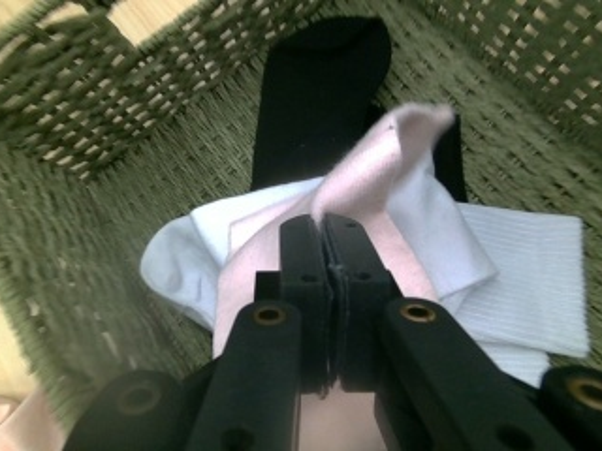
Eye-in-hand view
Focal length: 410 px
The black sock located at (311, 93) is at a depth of 24.5 cm.
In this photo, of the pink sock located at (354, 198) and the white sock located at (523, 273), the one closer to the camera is the pink sock.
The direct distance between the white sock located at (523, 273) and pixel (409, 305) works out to 16.2 cm.
